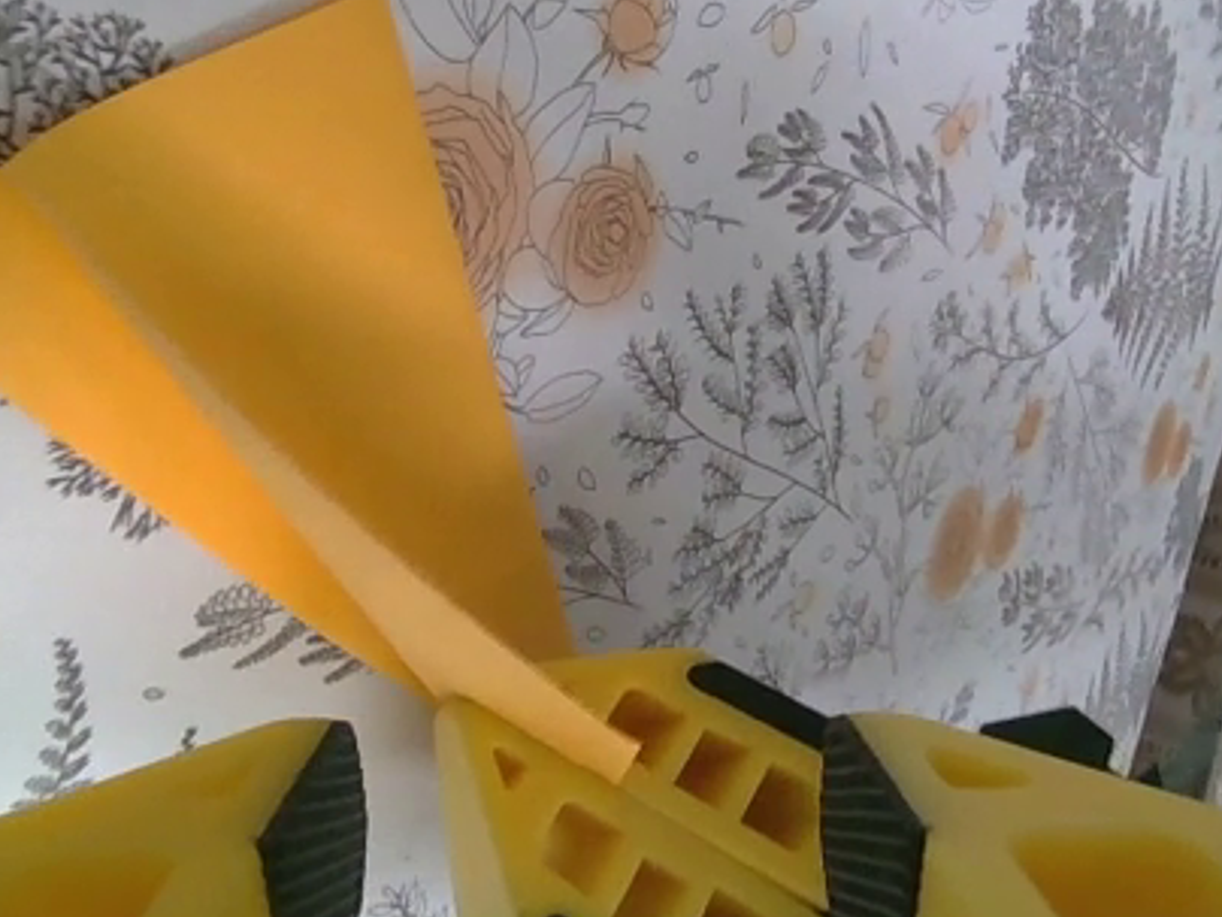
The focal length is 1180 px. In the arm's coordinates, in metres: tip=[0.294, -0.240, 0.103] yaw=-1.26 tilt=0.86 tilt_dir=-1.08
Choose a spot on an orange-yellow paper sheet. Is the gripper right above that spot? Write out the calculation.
Orange-yellow paper sheet: pixel (207, 279)
Where the gripper would land: (61, 465)
Error right in the image ≈ 0.021 m
Error up in the image ≈ 0.022 m
Image right, in the arm's axes = (cos(yaw), sin(yaw)) = (cos(-1.26), sin(-1.26)) = (0.306, -0.952)
Image up, in the arm's axes = (-sin(yaw), cos(yaw)) = (0.952, 0.306)
Move = error right × image right + error up × image up = 0.021 × (0.306, -0.952) + 0.022 × (0.952, 0.306) = (0.027, -0.013) m
Target = tip + move = (0.294, -0.240) + (0.027, -0.013) = (0.321, -0.253) m
Distance to move = √(0.027² + (-0.013)²) = 0.030 m
Lined up (within 0.02 m)? 0.030 ≥ 0.02, so no
